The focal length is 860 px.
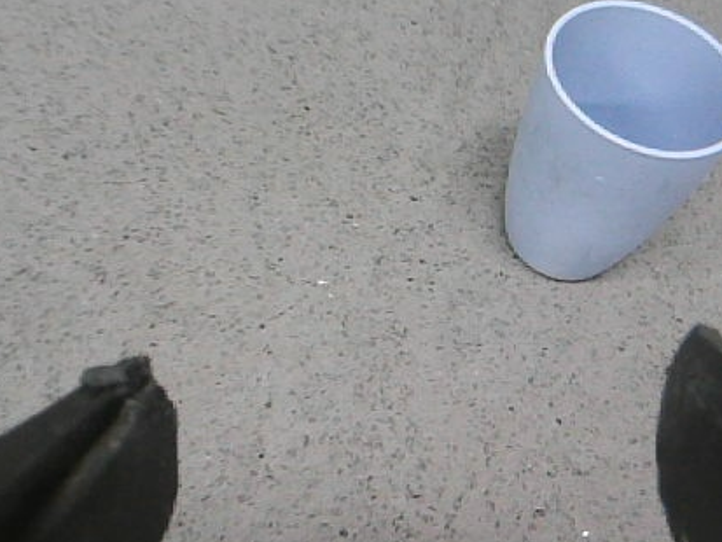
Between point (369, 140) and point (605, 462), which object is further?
point (369, 140)

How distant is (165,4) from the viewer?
17.34 inches

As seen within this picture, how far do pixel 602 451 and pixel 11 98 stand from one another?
296mm

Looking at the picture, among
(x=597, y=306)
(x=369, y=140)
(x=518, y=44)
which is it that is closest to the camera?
(x=597, y=306)

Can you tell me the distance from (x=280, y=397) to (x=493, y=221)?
0.425 feet

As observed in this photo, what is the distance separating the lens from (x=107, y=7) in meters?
0.434

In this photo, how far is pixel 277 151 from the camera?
0.398 metres

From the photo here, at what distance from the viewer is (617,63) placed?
0.343 metres

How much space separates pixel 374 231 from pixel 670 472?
0.277m

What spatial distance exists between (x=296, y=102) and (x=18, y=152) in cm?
12.3

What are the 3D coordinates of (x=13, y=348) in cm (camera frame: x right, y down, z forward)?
(-12.7, 2.8, 33.3)

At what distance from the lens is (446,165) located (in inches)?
15.97

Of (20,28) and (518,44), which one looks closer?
(20,28)

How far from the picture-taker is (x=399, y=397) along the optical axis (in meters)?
0.339

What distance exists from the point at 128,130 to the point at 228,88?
5.2 centimetres

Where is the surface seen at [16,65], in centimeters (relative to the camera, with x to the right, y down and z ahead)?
(-15.6, -9.4, 40.7)

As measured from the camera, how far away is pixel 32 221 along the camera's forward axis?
14.30 inches

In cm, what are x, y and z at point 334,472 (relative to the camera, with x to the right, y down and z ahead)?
(-0.9, 7.4, 32.0)

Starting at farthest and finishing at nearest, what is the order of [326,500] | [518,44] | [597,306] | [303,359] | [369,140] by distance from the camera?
[518,44]
[369,140]
[597,306]
[303,359]
[326,500]

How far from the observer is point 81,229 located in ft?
1.192

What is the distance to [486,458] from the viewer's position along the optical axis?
0.330 m

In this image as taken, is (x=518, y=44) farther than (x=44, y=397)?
Yes

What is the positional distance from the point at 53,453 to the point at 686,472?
0.235 feet
